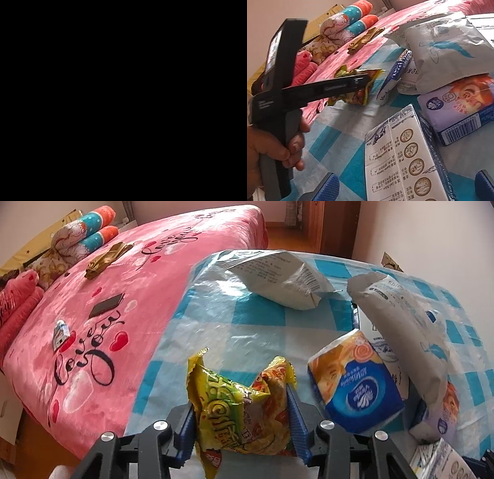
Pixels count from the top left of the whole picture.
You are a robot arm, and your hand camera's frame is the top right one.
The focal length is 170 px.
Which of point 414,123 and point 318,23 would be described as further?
point 318,23

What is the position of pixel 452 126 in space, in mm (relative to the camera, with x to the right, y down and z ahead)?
(62, 19, 122)

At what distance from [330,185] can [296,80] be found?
1832 mm

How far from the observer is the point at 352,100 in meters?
0.271

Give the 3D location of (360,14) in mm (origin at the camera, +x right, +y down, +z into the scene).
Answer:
(-184, -1120, 2089)

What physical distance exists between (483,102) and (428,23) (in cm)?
13.7

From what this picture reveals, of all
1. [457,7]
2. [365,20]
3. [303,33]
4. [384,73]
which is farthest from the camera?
[365,20]

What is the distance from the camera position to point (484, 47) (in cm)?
13.6

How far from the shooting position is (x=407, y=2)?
2695mm

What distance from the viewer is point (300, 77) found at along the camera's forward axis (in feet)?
5.802

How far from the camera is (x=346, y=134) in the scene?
0.784ft

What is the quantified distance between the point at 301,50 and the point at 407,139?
2228mm

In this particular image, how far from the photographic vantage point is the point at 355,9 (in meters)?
2.040

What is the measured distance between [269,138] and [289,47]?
9.5 cm

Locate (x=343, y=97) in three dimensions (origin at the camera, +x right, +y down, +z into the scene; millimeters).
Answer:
(-42, -6, 274)

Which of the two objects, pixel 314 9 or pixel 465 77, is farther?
pixel 314 9

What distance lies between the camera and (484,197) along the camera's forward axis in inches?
2.94

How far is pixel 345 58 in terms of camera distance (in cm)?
131.7

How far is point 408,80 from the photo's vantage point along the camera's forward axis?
0.681 feet

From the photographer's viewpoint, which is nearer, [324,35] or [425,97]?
[425,97]

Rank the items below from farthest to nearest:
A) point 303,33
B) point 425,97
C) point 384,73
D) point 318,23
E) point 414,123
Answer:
point 318,23 > point 384,73 > point 303,33 > point 425,97 > point 414,123

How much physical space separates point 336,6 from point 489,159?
9.872 feet

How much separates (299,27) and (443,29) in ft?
0.539
